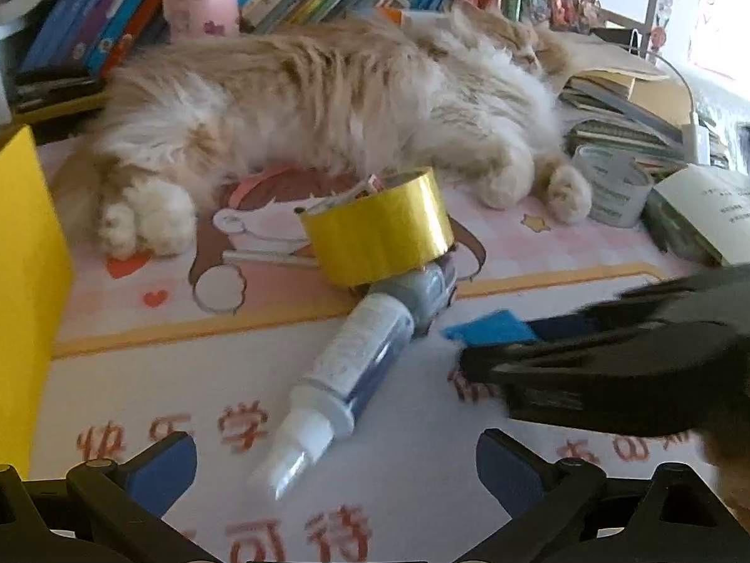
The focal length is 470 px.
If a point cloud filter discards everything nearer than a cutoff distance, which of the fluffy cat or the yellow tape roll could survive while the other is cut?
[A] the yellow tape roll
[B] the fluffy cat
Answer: B
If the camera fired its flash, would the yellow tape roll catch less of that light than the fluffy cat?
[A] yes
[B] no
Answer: B
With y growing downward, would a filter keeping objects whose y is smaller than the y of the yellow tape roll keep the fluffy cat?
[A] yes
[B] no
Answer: A
